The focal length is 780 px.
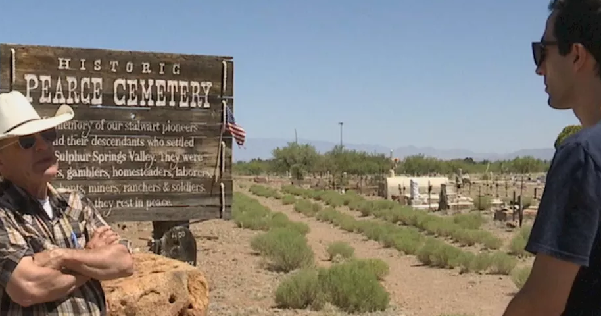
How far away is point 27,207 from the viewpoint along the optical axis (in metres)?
3.00

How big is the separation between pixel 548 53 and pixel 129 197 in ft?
17.6

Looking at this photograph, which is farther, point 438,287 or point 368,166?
point 368,166

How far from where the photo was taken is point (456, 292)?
41.4 ft

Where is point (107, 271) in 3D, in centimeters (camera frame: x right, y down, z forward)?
(-75, 44, 301)

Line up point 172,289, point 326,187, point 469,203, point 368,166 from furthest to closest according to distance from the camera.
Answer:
point 368,166
point 326,187
point 469,203
point 172,289

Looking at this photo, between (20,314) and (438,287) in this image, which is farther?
(438,287)

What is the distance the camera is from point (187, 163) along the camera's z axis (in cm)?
710

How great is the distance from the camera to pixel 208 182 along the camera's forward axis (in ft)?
23.6

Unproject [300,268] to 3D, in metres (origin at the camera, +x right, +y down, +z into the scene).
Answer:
(-0.01, 2.03, 14.27)

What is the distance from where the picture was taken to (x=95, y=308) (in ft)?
9.93

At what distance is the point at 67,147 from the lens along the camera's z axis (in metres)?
6.64

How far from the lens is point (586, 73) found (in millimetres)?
1982

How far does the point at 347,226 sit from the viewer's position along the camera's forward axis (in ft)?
84.4

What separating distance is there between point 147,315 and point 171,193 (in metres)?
2.15

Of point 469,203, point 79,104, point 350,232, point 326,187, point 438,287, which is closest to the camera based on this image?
point 79,104

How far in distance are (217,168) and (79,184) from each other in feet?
4.10

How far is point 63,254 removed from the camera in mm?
2874

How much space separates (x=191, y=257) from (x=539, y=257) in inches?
230

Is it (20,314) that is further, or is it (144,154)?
(144,154)

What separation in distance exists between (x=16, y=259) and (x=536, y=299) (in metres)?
1.85

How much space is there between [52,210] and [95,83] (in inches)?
145

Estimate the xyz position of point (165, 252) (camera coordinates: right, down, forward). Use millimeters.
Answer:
(-1257, 879, 7233)
